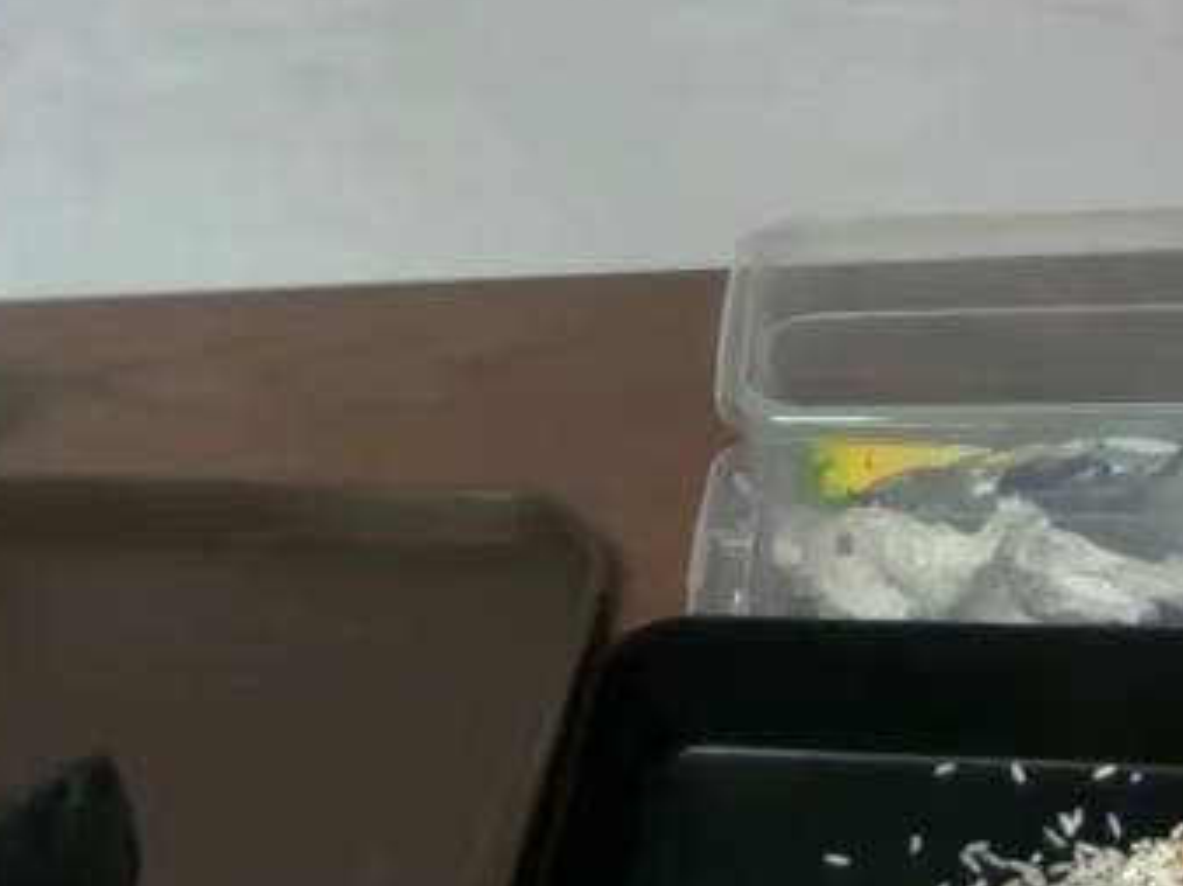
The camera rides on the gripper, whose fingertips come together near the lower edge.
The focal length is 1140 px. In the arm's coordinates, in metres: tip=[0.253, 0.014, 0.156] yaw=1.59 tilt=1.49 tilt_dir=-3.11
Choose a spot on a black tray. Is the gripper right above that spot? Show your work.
Black tray: at (768, 733)
Spot straight below the gripper: below the image
Gap right in the image ≈ 0.011 m
Gap up in the image ≈ 0.169 m
Image right, in the arm's axes = (cos(yaw), sin(yaw)) = (cos(1.59), sin(1.59)) = (-0.019, 1.000)
Image up, in the arm's axes = (-sin(yaw), cos(yaw)) = (-1.000, -0.019)
Move = gap right × image right + gap up × image up = 0.011 × (-0.019, 1.000) + 0.169 × (-1.000, -0.019) = (-0.169, 0.008) m
Goal = tip + move = (0.253, 0.014) + (-0.169, 0.008) = (0.084, 0.022) m
Distance to move = √((-0.169)² + 0.008²) = 0.169 m
Lined up (within 0.02 m)? 0.169 ≥ 0.02, so no
